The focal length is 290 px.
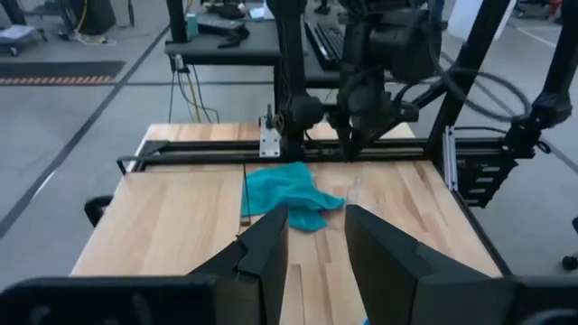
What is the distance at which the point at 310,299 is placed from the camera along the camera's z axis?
0.48m

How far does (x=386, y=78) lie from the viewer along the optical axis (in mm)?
406

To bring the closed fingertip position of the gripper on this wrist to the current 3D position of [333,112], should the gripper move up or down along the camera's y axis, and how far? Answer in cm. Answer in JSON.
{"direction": "up", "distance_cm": 9.7}

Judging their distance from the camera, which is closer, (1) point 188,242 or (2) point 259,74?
(1) point 188,242

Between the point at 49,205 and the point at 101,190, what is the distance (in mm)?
268

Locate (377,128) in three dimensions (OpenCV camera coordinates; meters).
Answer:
(0.115, -0.050, 0.395)

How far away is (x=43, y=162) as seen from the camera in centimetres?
192.4

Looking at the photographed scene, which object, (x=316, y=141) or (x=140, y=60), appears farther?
(x=140, y=60)

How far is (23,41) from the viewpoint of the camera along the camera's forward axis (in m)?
3.29

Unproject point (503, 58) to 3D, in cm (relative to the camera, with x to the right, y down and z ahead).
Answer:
(253.7, -128.5, 346.5)

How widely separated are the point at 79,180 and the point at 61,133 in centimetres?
64.9

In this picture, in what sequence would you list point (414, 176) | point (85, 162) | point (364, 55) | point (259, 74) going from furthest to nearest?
point (259, 74) → point (85, 162) → point (414, 176) → point (364, 55)

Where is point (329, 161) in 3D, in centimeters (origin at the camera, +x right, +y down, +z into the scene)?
(9.6, -1.1, 75.2)

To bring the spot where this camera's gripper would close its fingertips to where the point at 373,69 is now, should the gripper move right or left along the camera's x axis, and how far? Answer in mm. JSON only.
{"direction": "right", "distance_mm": 95}

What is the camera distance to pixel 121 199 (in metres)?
0.62

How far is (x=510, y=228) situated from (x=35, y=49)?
4.90 metres

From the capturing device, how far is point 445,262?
0.210 feet

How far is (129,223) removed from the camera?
570mm

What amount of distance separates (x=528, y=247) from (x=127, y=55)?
3972mm

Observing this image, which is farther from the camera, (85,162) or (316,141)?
(85,162)

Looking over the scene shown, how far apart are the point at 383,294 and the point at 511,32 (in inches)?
221.20

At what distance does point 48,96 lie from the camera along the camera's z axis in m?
2.58

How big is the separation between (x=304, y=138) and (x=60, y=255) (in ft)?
4.68

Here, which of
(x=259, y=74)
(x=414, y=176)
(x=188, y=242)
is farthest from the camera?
(x=259, y=74)

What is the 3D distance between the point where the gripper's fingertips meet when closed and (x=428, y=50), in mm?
308

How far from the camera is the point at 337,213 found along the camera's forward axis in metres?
0.63

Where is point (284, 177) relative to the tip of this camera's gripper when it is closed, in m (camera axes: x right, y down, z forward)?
(-0.025, 0.007, 0.533)
